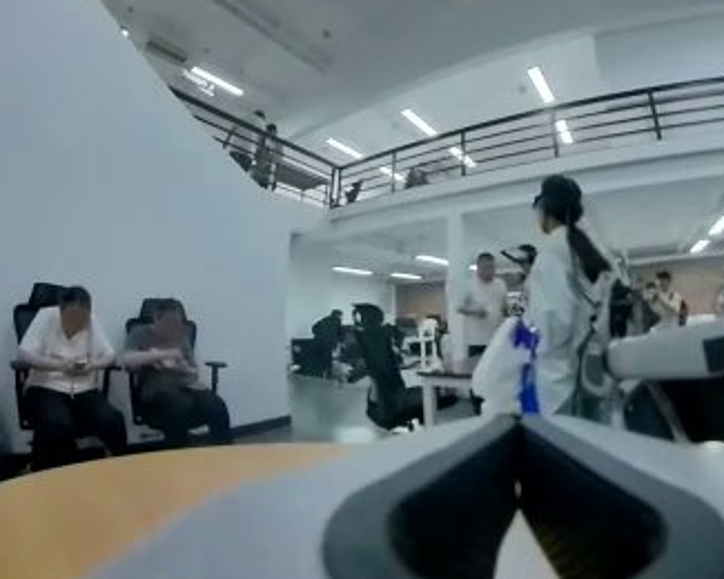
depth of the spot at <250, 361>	2.79 metres
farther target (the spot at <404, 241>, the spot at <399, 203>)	the spot at <404, 241>
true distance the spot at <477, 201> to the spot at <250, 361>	2.63 metres
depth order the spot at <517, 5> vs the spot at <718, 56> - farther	the spot at <517, 5>
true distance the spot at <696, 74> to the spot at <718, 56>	0.41 metres
